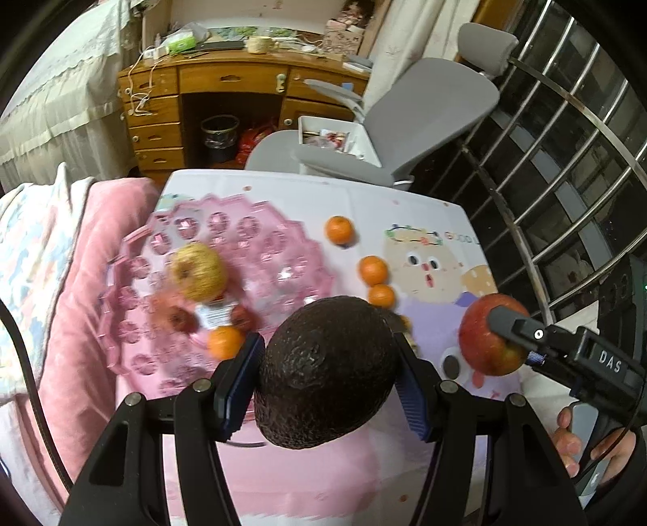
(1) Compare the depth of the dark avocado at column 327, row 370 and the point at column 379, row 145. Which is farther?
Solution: The point at column 379, row 145.
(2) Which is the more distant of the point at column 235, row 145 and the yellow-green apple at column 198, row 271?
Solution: The point at column 235, row 145.
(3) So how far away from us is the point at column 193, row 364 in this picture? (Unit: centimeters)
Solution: 24.8cm.
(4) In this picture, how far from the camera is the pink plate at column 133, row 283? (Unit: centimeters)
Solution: 24.3cm.
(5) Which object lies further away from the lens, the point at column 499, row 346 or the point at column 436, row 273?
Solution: The point at column 436, row 273.
